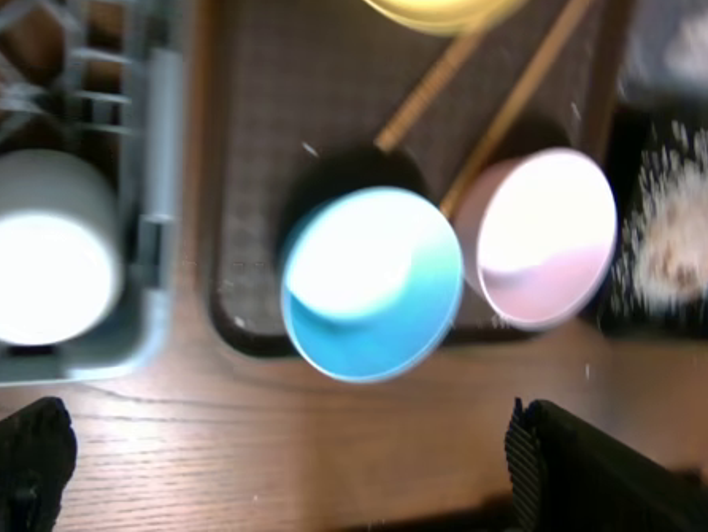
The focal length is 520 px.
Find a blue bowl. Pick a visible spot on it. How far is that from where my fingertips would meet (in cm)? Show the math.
Where the fingertips would meet: pixel (283, 429), depth ≈ 9.5 cm
Blue bowl: pixel (364, 348), depth ≈ 34.3 cm
Ahead = object depth - fingertip depth = 34.3 - 9.5 = 24.8 cm
Right of the fingertips ≈ 5.1 cm
Down from the fingertips ≈ 3.4 cm
Total distance = sqrt(ahead^2 + right^2 + down^2) = sqrt(24.8^2 + 5.1^2 + 3.4^2) = 25.5 cm
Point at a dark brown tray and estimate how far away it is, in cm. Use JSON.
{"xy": [318, 70], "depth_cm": 31.3}
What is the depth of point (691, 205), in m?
0.44
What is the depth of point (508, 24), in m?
0.35
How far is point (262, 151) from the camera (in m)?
0.31
